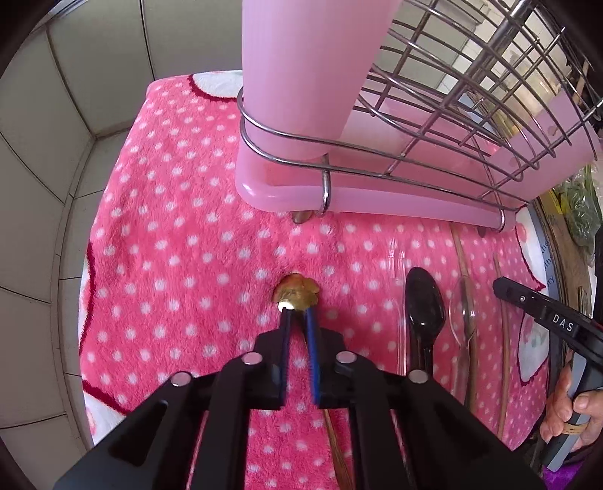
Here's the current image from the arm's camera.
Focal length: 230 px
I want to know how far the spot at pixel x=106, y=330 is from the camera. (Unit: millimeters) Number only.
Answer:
103
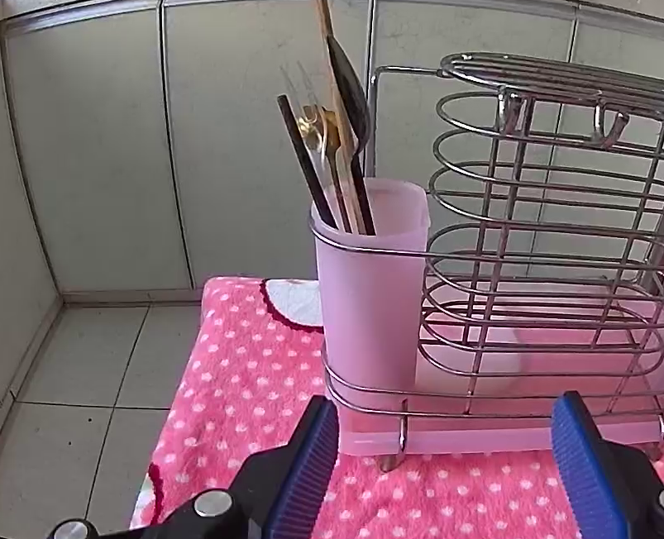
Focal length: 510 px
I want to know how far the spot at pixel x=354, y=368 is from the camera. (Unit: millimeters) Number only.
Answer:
287
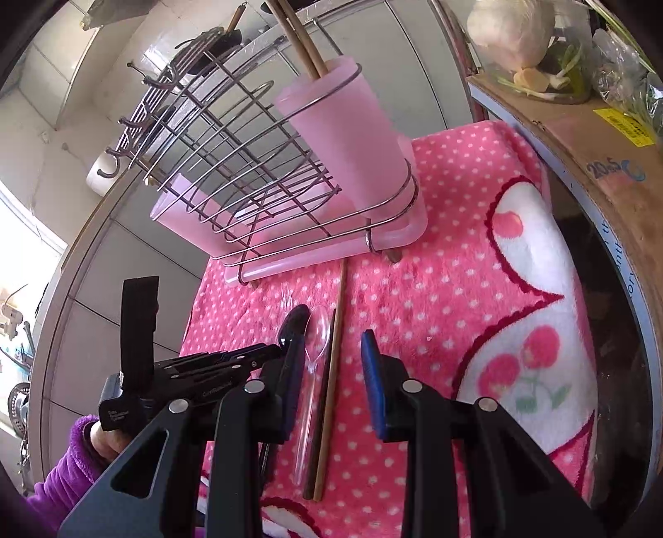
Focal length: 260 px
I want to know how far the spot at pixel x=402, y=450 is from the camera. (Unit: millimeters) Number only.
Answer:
149
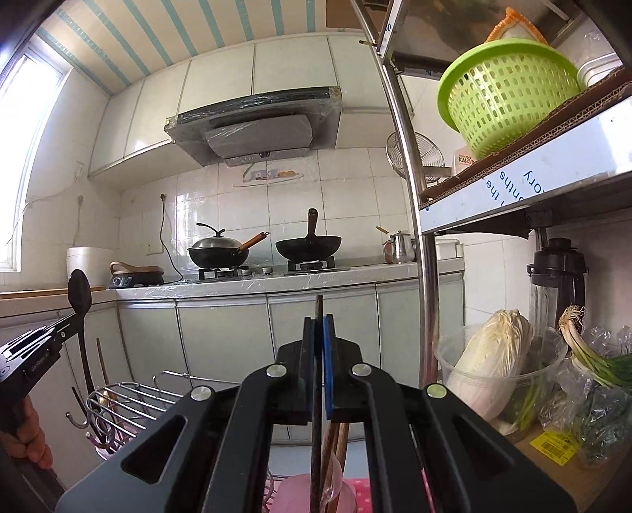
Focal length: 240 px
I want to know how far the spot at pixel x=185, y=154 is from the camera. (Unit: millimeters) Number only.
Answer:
1223
